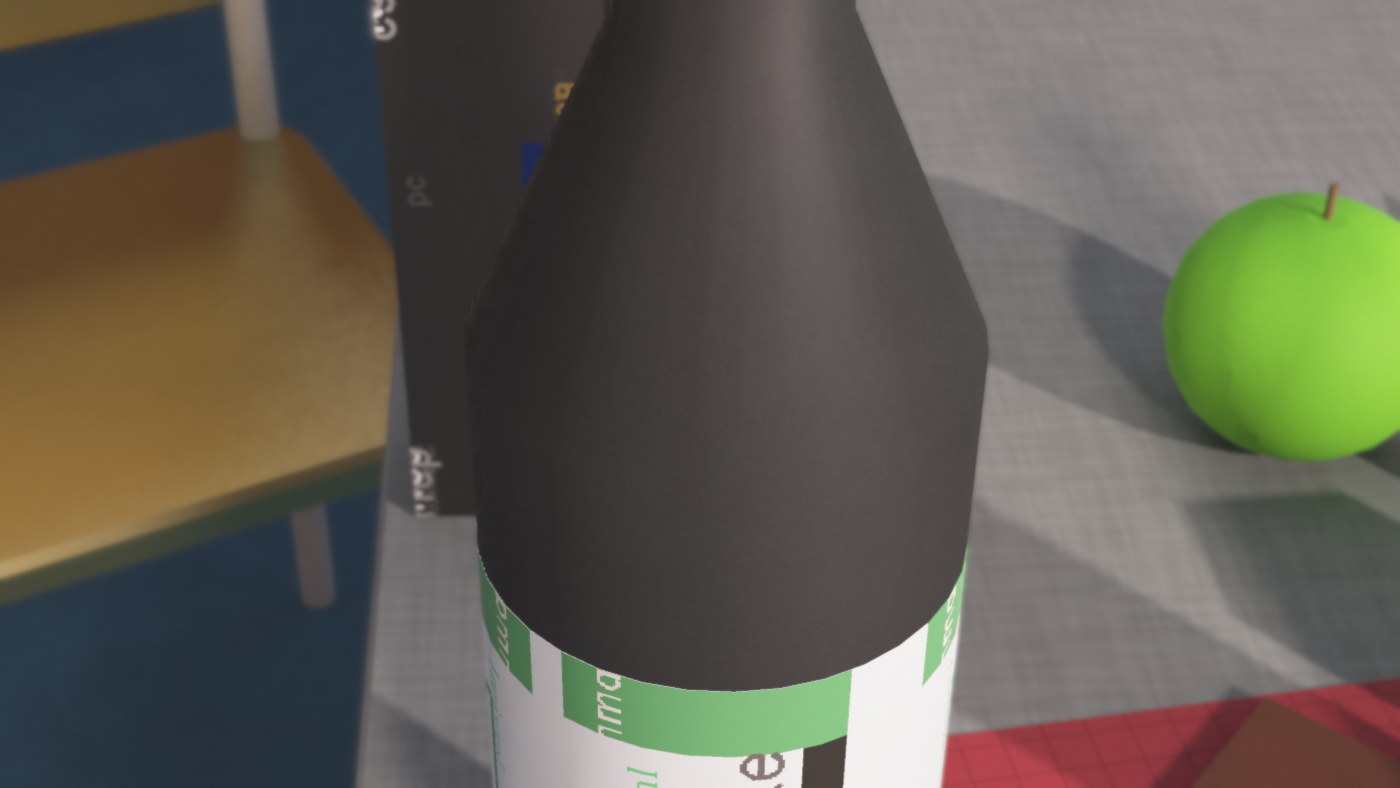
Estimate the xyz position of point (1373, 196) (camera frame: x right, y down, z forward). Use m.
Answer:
(0.222, -0.065, 0.704)

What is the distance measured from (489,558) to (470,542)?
0.244 m

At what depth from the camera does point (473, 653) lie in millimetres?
524

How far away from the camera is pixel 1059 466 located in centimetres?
58.6

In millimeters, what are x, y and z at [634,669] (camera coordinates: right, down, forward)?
(-9, 39, 301)

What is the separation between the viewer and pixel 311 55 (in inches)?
104.43

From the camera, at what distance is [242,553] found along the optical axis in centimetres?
189.4

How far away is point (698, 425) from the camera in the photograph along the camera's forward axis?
0.278 meters

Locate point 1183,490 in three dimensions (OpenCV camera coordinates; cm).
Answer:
(13.1, 2.6, 57.8)

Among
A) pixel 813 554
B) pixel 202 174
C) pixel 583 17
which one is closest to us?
pixel 813 554

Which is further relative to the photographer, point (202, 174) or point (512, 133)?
point (202, 174)

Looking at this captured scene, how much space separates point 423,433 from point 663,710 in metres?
0.255

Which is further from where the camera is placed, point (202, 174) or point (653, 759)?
point (202, 174)

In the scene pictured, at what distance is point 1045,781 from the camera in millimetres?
491

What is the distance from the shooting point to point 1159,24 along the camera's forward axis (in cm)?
80.2

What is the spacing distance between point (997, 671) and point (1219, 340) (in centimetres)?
11.0

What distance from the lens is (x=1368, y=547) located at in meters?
0.560

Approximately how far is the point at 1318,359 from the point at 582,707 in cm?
29.8

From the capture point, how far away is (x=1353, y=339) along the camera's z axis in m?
0.544

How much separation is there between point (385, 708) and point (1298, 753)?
0.212 metres

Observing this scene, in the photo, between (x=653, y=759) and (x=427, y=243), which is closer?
(x=653, y=759)

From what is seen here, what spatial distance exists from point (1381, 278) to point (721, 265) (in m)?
0.325

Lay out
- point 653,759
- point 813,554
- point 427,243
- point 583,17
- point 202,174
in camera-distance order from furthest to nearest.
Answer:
point 202,174
point 427,243
point 583,17
point 653,759
point 813,554
